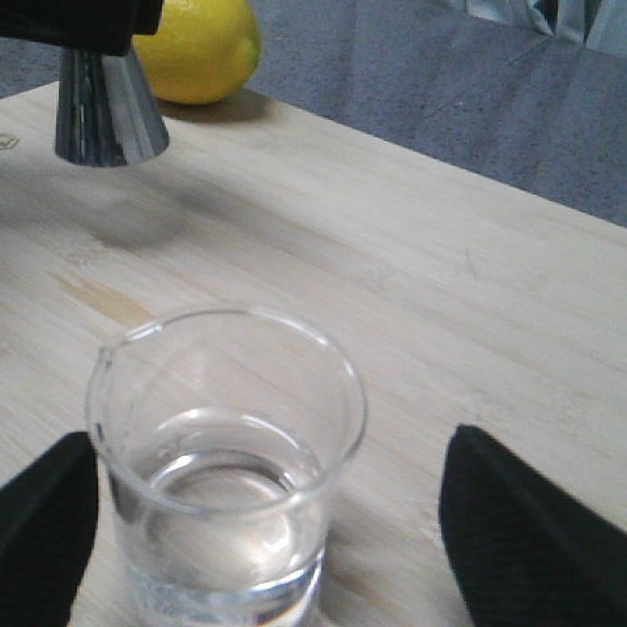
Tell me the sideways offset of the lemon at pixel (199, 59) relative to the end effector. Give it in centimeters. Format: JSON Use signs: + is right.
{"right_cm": -3.6}
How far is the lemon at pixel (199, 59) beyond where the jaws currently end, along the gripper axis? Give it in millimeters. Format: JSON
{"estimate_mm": 232}
